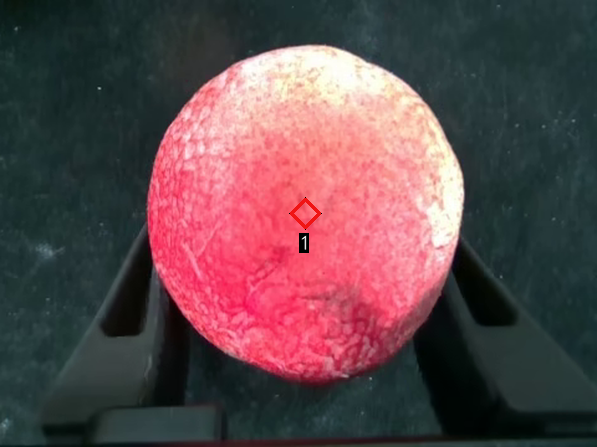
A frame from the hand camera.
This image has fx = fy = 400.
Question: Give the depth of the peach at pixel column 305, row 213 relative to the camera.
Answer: Somewhere near 0.063 m.

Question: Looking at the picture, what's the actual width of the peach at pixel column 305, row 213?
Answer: The peach at pixel column 305, row 213: about 0.057 m.

